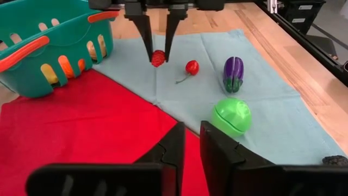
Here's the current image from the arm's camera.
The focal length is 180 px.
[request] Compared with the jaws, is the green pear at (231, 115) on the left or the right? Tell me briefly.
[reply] That's right.
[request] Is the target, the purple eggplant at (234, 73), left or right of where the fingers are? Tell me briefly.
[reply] That's right.
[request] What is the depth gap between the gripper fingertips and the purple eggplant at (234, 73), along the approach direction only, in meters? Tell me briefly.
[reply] Around 0.184 m forward.
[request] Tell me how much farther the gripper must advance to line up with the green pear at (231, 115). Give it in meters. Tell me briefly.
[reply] 0.091 m ahead.
